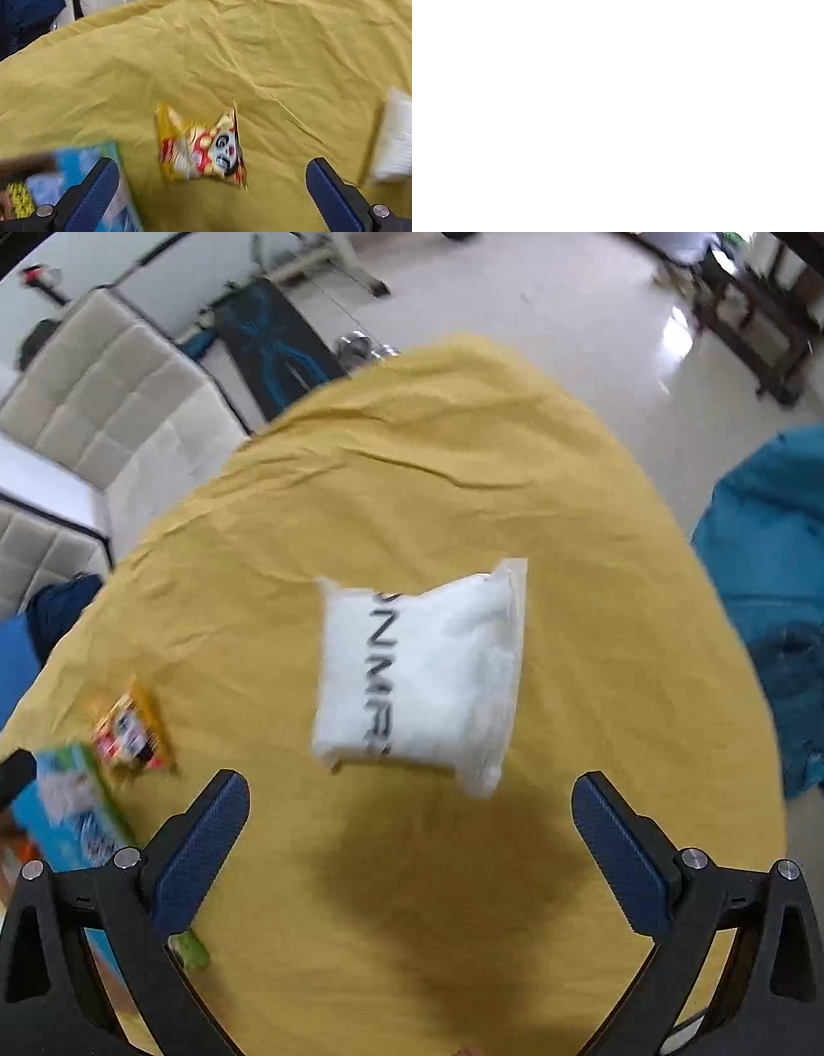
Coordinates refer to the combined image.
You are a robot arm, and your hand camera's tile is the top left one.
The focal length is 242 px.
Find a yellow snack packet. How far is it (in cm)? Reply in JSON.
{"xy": [201, 147], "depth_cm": 21.7}
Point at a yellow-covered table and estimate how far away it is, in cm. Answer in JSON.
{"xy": [248, 42], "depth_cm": 23.4}
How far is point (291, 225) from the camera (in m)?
0.214
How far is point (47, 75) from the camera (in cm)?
24.7
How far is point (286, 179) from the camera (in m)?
0.220
